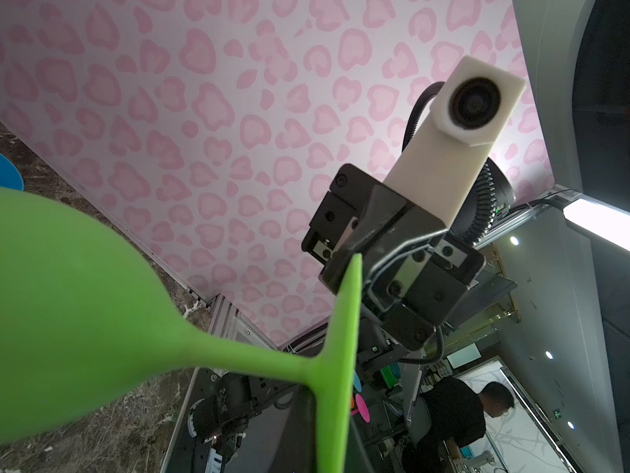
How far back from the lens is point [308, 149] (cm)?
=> 62.3 centimeters
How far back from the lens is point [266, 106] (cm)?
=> 57.6 centimeters
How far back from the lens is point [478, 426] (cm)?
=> 201.6 centimeters
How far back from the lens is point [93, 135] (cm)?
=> 57.4 centimeters
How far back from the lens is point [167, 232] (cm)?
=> 68.7 centimeters
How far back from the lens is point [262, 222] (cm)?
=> 69.5 centimeters
